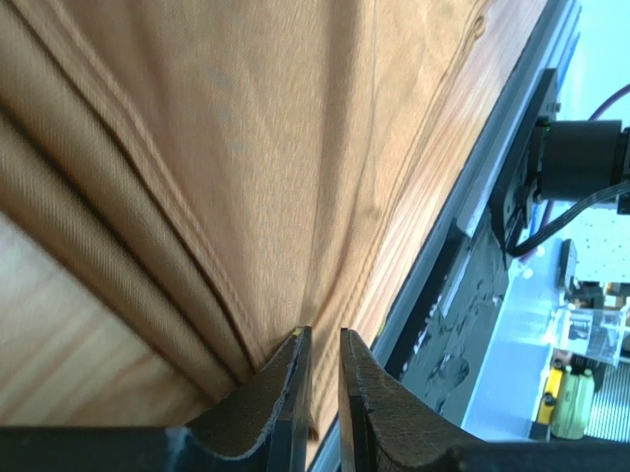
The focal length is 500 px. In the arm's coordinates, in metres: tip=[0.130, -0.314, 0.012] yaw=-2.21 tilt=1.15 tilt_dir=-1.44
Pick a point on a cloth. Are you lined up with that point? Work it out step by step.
Cloth: at (187, 135)
Where the gripper would land if lowered straight down: (299, 338)
Error right in the image ≈ -0.045 m
Error up in the image ≈ 0.057 m
Image right, in the arm's axes = (cos(yaw), sin(yaw)) = (cos(-2.21), sin(-2.21)) = (-0.597, -0.803)
Image up, in the arm's axes = (-sin(yaw), cos(yaw)) = (0.803, -0.597)
Move = error right * image right + error up * image up = -0.045 * (-0.597, -0.803) + 0.057 * (0.803, -0.597) = (0.073, 0.002) m
Target = tip + move = (0.130, -0.314) + (0.073, 0.002) = (0.203, -0.312) m
Length of the move = sqrt(0.073^2 + 0.002^2) = 0.073 m
Lined up (within 0.02 m)? 0.073 >= 0.02, so no
